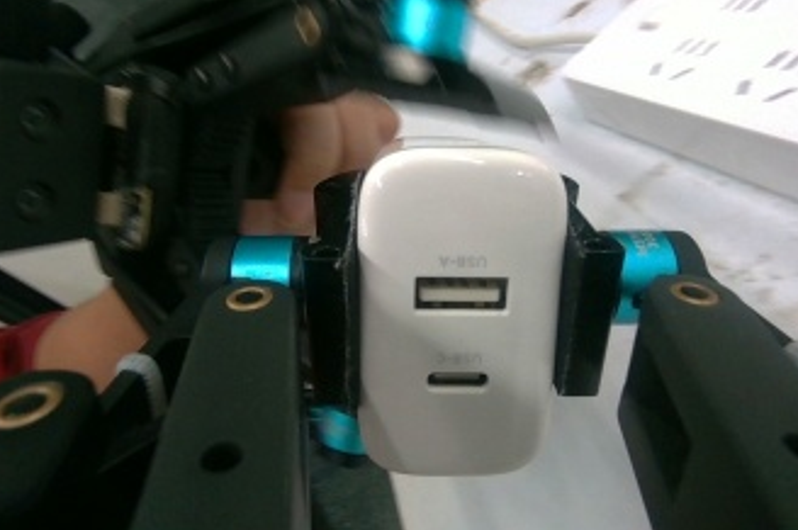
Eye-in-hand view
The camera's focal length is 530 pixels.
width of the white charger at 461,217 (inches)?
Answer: 1.3 inches.
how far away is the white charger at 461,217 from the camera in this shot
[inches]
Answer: 3.4 inches.
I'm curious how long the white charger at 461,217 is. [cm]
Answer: 6.0 centimeters.
